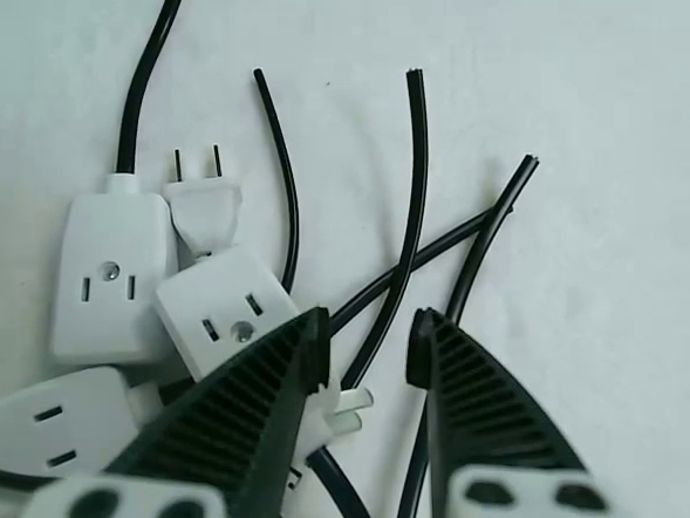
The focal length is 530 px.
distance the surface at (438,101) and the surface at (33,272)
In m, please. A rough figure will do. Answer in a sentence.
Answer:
The surface at (33,272) lies at a distance from the surface at (438,101) of about 0.15 m.
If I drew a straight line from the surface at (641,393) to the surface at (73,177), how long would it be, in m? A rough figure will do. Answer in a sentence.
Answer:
The surface at (641,393) and the surface at (73,177) sit about 0.20 m from each other.
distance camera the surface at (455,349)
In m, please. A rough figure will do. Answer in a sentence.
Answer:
The photo places the surface at (455,349) at a depth of 0.12 m.
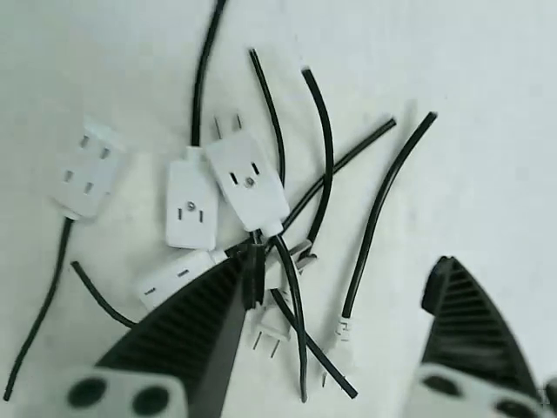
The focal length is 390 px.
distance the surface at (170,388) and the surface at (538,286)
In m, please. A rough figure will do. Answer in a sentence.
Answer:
The surface at (538,286) lies at a distance from the surface at (170,388) of about 0.25 m.
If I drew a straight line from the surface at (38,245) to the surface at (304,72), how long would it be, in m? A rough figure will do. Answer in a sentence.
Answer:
The surface at (38,245) and the surface at (304,72) sit about 0.19 m from each other.
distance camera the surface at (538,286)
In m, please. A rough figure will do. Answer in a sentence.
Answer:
The photo places the surface at (538,286) at a depth of 0.24 m.
